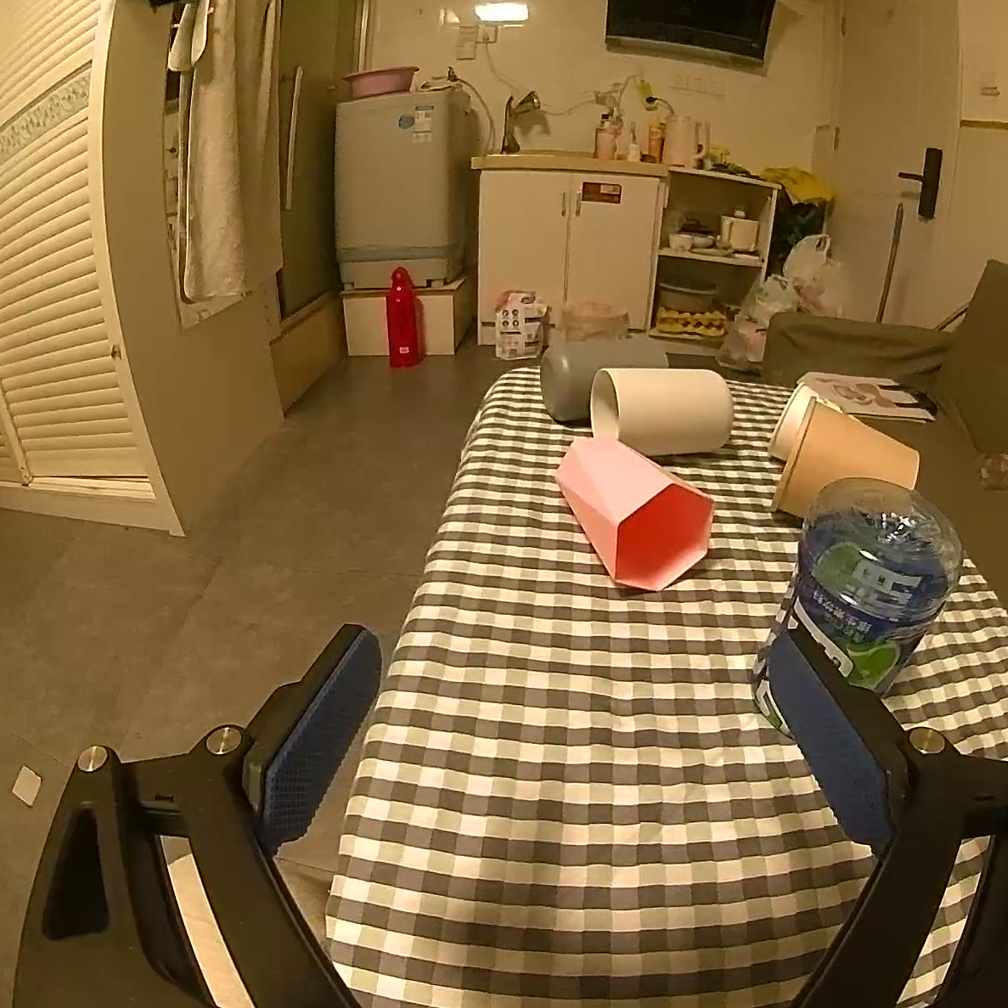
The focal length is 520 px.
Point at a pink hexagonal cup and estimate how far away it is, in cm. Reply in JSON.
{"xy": [636, 515], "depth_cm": 25.6}
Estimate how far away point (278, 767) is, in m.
0.061
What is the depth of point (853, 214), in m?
1.698
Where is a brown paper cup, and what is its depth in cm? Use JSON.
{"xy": [844, 460], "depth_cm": 29.7}
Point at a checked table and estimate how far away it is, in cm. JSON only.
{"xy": [577, 757], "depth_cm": 19.7}
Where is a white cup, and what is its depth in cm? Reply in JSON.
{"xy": [666, 411], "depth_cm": 37.3}
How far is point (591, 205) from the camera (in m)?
1.770
